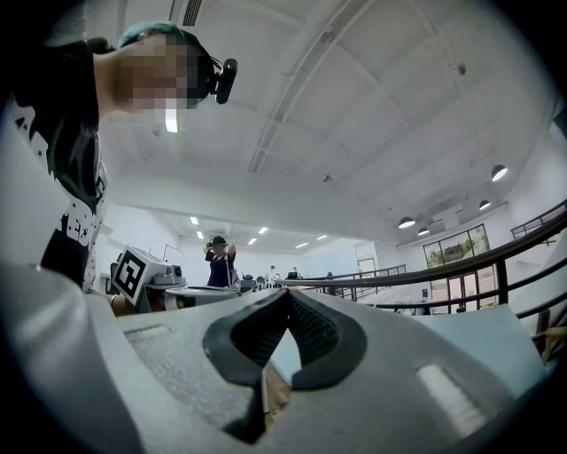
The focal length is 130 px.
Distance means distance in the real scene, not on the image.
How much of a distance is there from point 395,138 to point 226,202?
4396mm

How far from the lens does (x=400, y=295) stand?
13.827 feet

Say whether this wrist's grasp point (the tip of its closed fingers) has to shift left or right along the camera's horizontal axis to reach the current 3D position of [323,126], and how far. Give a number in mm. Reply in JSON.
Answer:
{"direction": "right", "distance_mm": 806}

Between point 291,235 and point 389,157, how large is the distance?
4.820m

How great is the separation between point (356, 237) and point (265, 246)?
4611mm

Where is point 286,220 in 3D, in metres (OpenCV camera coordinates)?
(0.022, -0.100, 3.344)

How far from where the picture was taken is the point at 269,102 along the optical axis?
1.712m

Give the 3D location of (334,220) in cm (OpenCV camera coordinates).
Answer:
(152.5, -12.4, 404.6)

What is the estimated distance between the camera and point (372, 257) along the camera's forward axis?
5426 millimetres

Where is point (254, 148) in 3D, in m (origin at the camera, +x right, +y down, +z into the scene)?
(-0.650, -1.588, 2.547)

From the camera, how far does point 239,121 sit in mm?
2044

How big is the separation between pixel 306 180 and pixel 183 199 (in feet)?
10.660

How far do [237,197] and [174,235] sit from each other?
5.375m

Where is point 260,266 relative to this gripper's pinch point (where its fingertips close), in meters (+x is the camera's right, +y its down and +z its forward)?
(-1.323, 2.129, 6.567)

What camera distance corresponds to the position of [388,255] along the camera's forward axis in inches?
221.11

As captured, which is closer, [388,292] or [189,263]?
[388,292]

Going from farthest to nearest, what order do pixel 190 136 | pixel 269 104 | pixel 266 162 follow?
1. pixel 266 162
2. pixel 190 136
3. pixel 269 104

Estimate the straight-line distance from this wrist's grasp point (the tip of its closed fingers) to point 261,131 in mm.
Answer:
2779

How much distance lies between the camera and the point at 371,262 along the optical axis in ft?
18.178

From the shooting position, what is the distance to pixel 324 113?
2.116 m

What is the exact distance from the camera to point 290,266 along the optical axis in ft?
23.848

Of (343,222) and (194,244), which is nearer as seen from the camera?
(343,222)

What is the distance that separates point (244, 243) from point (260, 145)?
518.5 centimetres

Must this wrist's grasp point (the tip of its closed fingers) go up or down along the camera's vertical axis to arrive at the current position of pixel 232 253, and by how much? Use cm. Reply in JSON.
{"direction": "down", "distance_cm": 36.2}

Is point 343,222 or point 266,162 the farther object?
point 343,222

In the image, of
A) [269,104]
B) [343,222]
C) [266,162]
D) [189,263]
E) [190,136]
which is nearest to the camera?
[269,104]

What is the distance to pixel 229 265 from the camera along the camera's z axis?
69.24 inches
